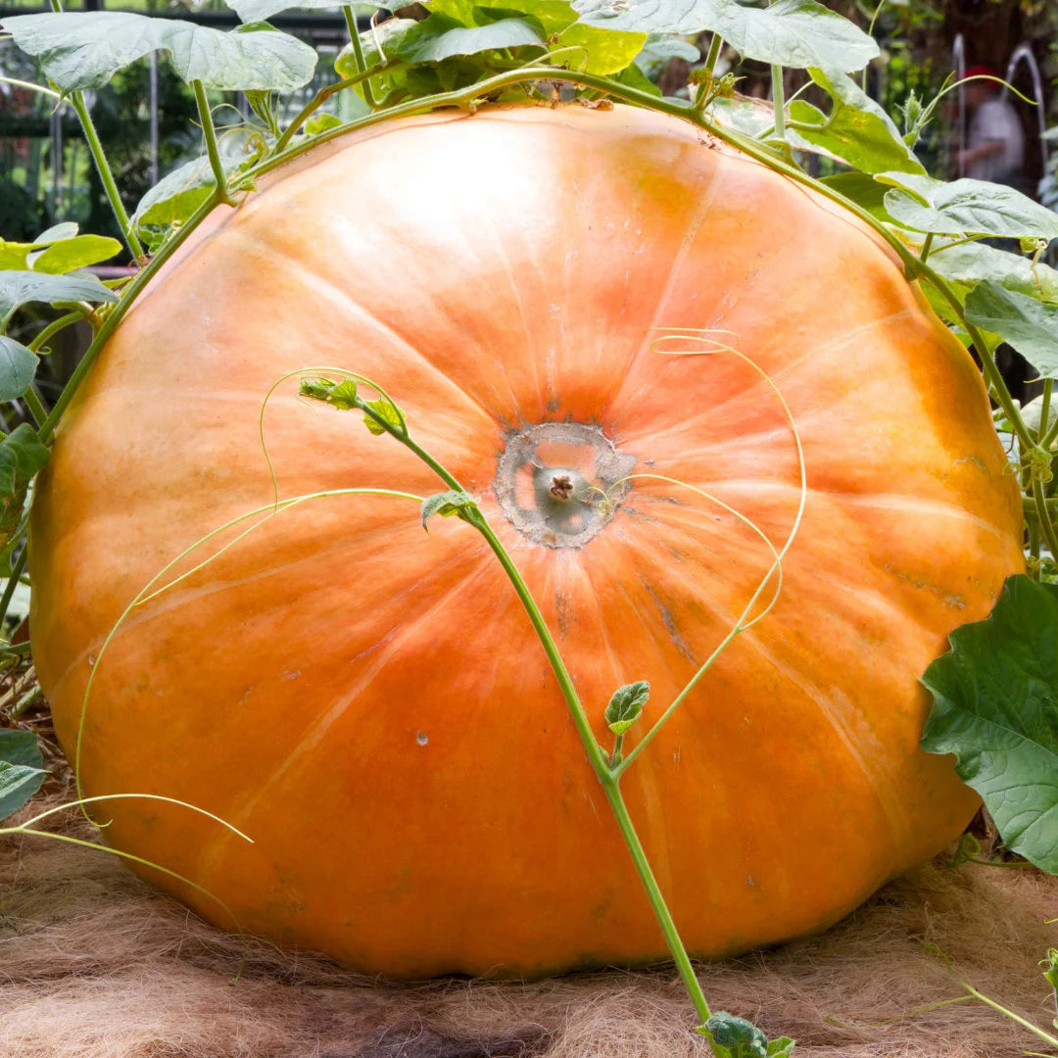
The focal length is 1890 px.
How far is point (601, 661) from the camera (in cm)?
189.3
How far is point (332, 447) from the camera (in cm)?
193.9
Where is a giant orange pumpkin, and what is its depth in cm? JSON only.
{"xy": [432, 632], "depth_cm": 190.0}
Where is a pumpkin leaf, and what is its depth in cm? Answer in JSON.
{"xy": [463, 38], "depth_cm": 215.8}
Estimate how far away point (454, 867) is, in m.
1.906
